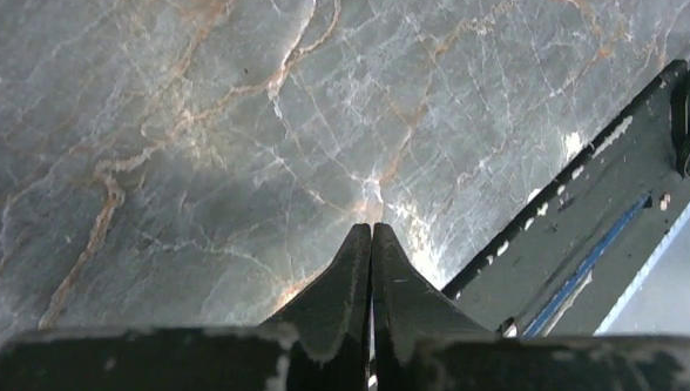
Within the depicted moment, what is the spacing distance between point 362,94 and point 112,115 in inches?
2.91

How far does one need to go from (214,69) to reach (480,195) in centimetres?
12.5

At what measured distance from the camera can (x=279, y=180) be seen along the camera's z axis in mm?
151

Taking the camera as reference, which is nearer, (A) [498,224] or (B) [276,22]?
(B) [276,22]

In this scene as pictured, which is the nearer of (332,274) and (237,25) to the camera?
(332,274)

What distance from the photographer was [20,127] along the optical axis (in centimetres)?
11.0

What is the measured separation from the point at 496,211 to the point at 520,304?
0.06 m

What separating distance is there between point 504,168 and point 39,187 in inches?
6.71

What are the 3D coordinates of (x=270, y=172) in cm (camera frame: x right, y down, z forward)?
(-2.1, -0.7, 14.9)

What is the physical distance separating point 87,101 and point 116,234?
3.2 cm

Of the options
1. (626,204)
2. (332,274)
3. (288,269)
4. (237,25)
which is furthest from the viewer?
(626,204)

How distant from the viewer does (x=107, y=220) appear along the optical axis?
0.13m

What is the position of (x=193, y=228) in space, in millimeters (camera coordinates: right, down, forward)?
(-40, 9, 139)

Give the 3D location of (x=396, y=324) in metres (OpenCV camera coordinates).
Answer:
(0.008, 0.020, 0.079)

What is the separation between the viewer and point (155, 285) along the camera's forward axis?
13.7cm

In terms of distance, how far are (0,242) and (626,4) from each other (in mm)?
281

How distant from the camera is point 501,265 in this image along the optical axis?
233mm

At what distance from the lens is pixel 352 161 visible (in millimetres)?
166

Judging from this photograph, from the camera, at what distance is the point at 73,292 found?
0.12m

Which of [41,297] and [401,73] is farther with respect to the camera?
[401,73]

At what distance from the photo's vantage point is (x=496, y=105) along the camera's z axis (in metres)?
0.20

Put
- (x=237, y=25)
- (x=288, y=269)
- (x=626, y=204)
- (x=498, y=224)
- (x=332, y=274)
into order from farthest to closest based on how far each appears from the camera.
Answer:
(x=626, y=204) > (x=498, y=224) > (x=288, y=269) > (x=237, y=25) > (x=332, y=274)

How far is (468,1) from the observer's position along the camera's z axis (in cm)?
18.1
